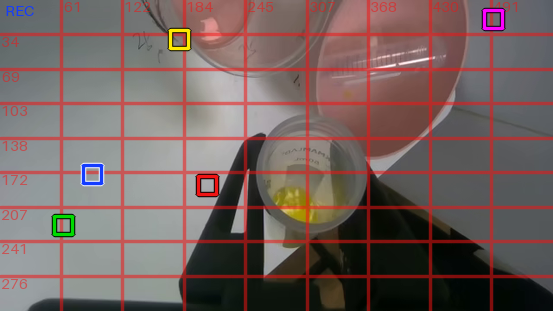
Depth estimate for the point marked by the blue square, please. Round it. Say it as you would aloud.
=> twenty-two centimetres
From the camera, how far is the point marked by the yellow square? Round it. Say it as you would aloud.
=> twenty centimetres
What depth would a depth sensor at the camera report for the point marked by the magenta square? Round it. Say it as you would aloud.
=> twenty-seven centimetres
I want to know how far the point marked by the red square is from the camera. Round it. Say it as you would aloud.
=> twenty-seven centimetres
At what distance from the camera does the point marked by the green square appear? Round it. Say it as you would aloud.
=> twenty-three centimetres
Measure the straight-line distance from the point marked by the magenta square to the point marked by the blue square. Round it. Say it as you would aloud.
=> thirty-nine centimetres
